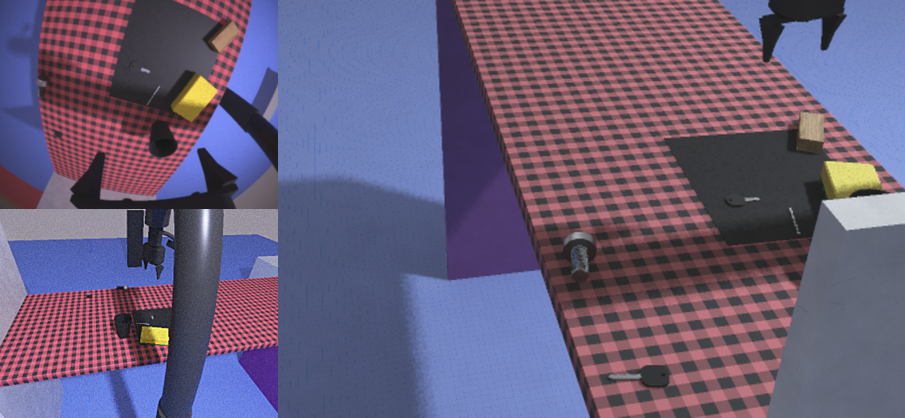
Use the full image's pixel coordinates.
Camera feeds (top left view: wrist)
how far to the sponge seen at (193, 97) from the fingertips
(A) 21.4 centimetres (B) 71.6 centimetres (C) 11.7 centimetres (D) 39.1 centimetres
A

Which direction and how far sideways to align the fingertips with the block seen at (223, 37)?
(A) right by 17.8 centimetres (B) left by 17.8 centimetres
A

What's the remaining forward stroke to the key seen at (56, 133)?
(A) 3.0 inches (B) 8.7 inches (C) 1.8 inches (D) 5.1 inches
B

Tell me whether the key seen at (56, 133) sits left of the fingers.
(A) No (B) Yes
B

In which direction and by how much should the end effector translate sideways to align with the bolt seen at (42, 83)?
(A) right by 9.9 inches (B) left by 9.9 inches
B

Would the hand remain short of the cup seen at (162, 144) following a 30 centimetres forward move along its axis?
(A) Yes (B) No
B

